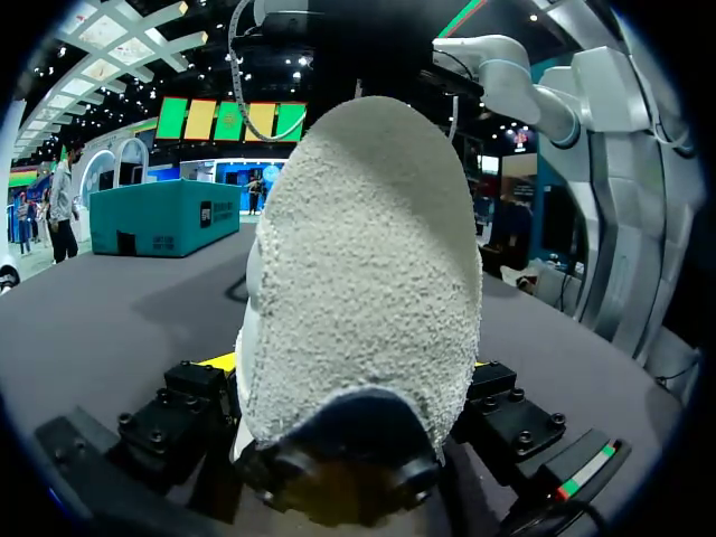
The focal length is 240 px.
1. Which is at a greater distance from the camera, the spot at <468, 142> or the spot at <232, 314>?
the spot at <468, 142>
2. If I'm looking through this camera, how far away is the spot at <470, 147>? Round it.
roughly 2.33 m
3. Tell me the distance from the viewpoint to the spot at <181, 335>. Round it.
roughly 0.15 m
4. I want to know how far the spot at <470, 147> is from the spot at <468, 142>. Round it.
roughly 0.07 m
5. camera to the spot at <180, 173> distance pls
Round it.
roughly 4.31 m
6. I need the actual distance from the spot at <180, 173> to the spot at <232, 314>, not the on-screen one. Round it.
roughly 6.16 m
